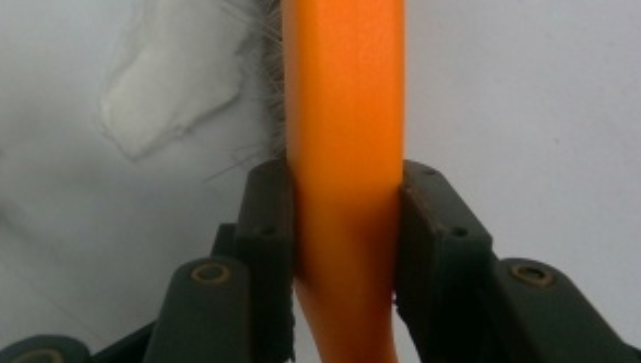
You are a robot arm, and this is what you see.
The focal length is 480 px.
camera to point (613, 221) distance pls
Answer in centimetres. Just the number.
19.1
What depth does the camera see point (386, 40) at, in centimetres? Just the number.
8.7
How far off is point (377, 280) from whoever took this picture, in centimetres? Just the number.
9.6
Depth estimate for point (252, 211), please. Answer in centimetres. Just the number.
8.4
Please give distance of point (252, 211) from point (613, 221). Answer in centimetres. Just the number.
16.6
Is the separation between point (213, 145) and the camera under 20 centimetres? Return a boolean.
true
